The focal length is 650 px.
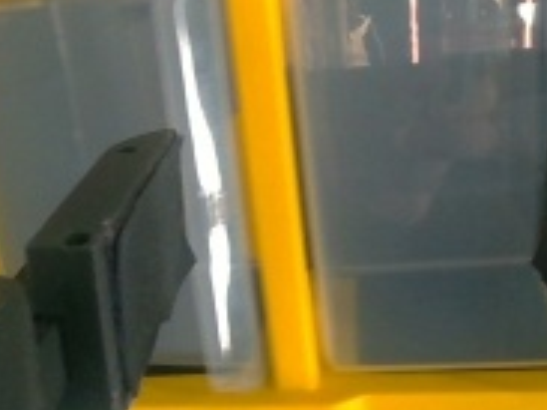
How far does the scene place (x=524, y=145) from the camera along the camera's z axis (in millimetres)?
156

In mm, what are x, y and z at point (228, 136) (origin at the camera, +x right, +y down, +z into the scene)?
(-11, -17, 162)

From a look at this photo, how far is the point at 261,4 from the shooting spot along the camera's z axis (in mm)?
151

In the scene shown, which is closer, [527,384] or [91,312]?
[91,312]

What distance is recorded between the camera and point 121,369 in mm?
81

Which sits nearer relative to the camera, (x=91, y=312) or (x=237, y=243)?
(x=91, y=312)

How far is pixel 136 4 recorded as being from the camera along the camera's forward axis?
0.524 feet

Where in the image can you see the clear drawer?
[470, 148]

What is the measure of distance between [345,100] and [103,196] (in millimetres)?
90

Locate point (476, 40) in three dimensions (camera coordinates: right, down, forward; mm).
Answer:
(49, -39, 150)

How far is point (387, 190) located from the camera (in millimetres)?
168

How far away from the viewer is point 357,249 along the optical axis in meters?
0.176

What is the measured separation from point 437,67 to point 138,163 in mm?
88

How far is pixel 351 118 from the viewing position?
16.3 cm

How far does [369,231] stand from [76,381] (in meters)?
0.108

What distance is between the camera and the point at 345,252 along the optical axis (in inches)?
6.95

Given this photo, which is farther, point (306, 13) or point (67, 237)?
point (306, 13)
